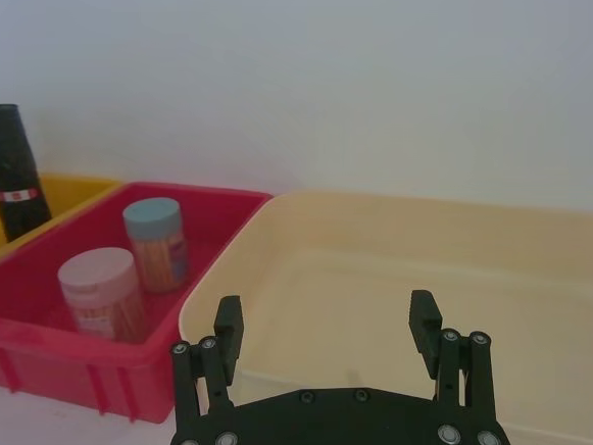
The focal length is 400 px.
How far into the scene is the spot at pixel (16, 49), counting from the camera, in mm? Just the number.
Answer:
439
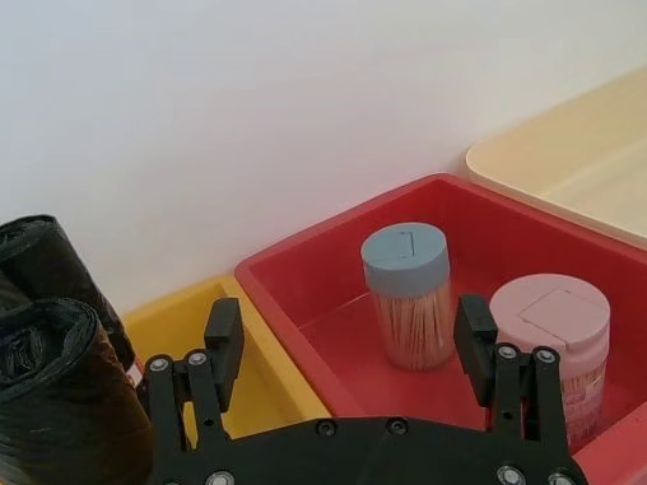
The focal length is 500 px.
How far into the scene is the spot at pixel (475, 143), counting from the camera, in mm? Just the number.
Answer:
421
